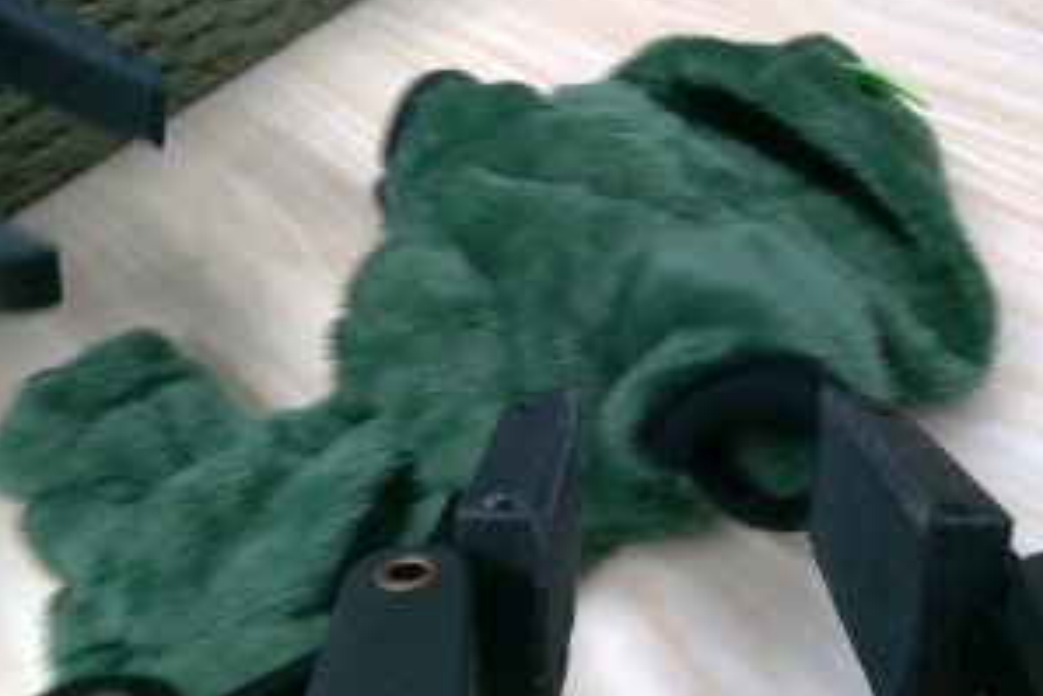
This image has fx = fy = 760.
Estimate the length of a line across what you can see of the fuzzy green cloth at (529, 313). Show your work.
True size ~ 24.4 cm
Edge pixels: (17, 495), (940, 168)
Size in pixels = sqrt((940 - 17)**2 + (495 - 168)**2) = 979 px
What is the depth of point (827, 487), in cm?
9.6
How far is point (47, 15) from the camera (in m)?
0.188
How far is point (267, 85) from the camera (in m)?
0.311
